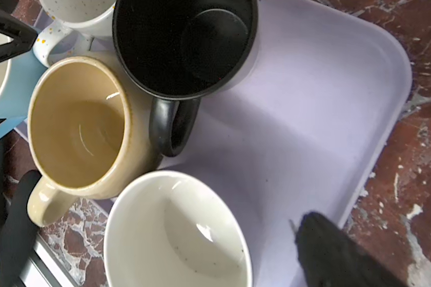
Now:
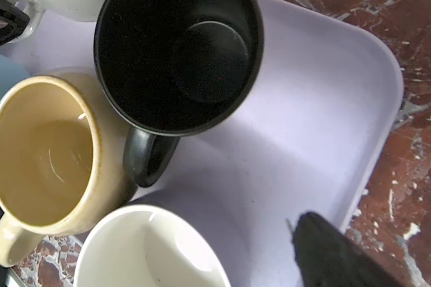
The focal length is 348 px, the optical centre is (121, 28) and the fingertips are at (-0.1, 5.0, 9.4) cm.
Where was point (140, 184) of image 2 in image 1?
[165, 154]
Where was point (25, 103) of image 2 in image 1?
[62, 81]
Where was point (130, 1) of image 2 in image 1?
out of view
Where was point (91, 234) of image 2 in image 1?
[120, 198]
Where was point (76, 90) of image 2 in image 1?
[109, 70]
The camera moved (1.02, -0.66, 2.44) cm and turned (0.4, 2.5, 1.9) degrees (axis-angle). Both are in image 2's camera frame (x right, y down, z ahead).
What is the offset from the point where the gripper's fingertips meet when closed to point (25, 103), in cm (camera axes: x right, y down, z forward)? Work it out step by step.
Same point in image 1: (62, 81)
Lens distortion: small
Without the rotation = (62, 81) rotated by (-0.4, -2.5, -1.9) degrees = (48, 86)
Shift in x = 48 - 25 = 23 px
Pixels from centre = 48 - 121 = -73 px
Depth = (focal length · move right - pixels from centre · move ahead) / shift = (348 · 1.02 - (-73) · 2.44) / 23 = (354.96 - (-178.12)) / 23 = 533.08 / 23 = 23.2 cm
Right of the camera ≈ -6.4 cm
Down from the camera ≈ 4.7 cm
Offset = (right, down, depth) - fingertips = (-6.4, 4.7, 23.2) - (-0.1, 5.0, 9.4) = (-6.3, -0.3, 13.8) cm
Between the fingers? no
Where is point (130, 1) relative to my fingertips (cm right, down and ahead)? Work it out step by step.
Same point in image 1: out of view, so can't triangulate
Depth ≈ 20.8 cm
Right of the camera = (x - centre x) · depth / focal length = (130 - 121) · 20.8 / 348 = 0.5 cm
Down from the camera = (y - centre y) · depth / focal length = (1 - 28) · 20.8 / 348 = -1.6 cm
Offset = (right, down, depth) - fingertips = (0.5, -1.6, 20.8) - (-0.1, 5.0, 9.4) = (0.6, -6.6, 11.4) cm
Between the fingers? no
